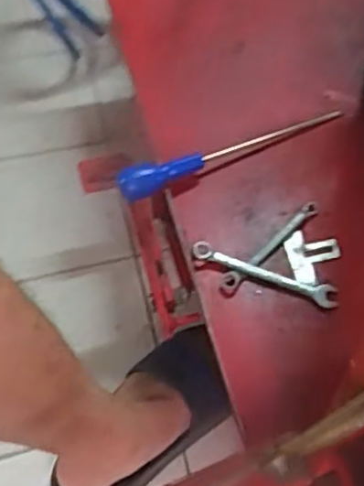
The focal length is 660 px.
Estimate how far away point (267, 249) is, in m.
0.675
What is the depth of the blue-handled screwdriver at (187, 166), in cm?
73.2
